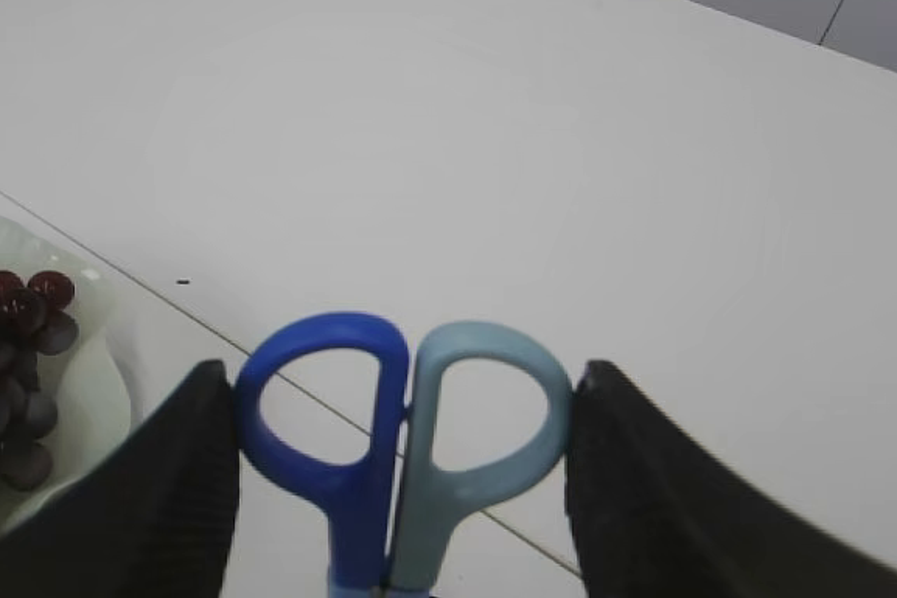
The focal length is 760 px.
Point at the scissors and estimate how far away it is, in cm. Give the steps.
Position in the image: (375, 587)
Endpoints: (257, 467), (551, 467)
Size in pixels = 551 - 257 = 294 px
True size ≈ 4.7 cm
Distance from the camera = focal length × true size / size in pixels = 760 × 4.7 / 294 = 12.1 cm
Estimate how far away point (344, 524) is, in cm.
12.5
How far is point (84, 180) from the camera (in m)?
0.472
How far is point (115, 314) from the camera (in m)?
0.397
